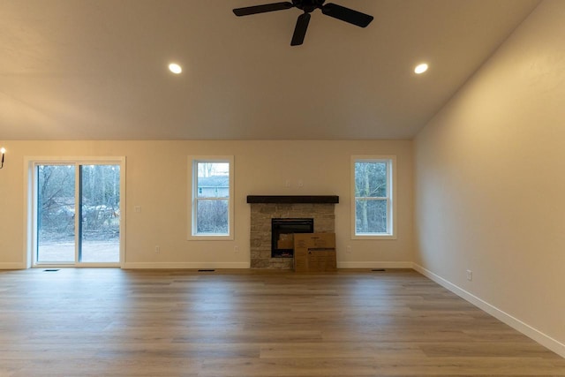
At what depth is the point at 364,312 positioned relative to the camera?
3285 millimetres

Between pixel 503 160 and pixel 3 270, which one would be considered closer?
pixel 503 160

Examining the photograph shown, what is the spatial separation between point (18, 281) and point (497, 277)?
6.48 meters

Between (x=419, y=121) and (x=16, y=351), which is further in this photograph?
(x=419, y=121)

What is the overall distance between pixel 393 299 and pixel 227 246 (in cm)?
288

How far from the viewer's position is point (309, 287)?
164 inches

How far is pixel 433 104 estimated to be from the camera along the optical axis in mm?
4227

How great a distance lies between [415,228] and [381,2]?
3731 mm

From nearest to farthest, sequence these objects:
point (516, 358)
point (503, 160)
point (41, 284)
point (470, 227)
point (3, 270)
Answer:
point (516, 358), point (503, 160), point (470, 227), point (41, 284), point (3, 270)

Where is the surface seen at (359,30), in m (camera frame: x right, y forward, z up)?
(0.81, 3.06, 1.65)

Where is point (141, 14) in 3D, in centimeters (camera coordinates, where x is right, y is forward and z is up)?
(-139, 288, 171)

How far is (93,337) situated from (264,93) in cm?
334

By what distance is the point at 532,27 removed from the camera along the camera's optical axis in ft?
9.02

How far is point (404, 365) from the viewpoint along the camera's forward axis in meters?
2.27

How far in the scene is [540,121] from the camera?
8.67ft

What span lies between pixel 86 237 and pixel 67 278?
94 centimetres

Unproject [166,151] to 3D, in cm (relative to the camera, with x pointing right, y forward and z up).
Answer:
(-208, 524, 66)

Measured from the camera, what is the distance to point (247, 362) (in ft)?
7.57

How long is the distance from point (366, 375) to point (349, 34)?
125 inches

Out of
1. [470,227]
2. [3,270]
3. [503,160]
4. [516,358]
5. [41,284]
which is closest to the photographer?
[516,358]

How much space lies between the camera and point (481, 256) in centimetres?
342

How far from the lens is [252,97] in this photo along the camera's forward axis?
13.4ft

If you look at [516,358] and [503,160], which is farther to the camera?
[503,160]
